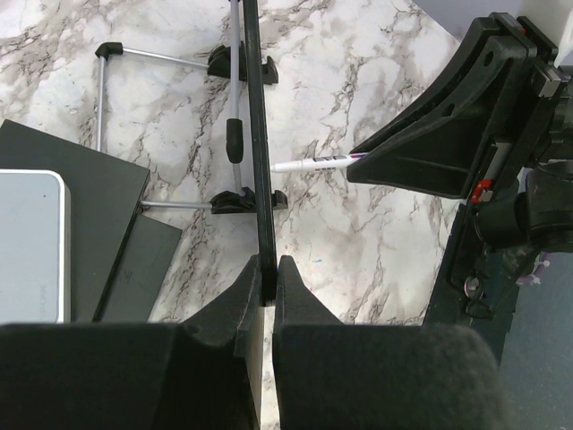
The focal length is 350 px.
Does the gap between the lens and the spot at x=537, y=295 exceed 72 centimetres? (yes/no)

No

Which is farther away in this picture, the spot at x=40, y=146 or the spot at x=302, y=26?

The spot at x=302, y=26

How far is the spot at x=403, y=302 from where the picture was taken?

Approximately 39.1 centimetres

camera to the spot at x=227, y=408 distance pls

Approximately 6.3 centimetres

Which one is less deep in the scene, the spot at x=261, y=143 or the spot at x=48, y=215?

The spot at x=261, y=143

